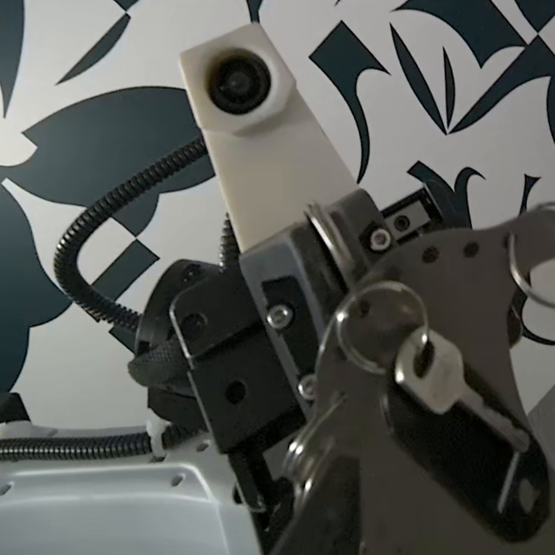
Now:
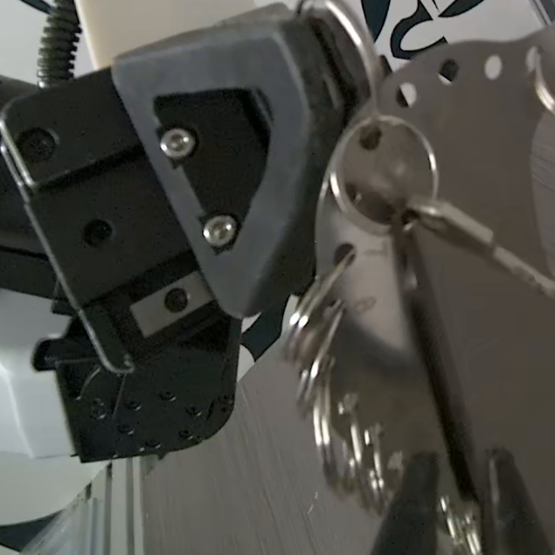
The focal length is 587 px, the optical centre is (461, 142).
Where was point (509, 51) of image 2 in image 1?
moved
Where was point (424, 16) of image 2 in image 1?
out of view
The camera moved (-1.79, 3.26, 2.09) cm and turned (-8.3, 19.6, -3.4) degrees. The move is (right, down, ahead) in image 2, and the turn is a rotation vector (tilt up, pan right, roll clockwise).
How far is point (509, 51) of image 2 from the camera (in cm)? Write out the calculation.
Same point in image 1: it moved, so can't triangulate
Depth by eye ≈ 10.9 cm
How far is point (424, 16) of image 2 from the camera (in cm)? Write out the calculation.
Same point in image 1: out of view, so can't triangulate
Depth by eye ≈ 75.7 cm
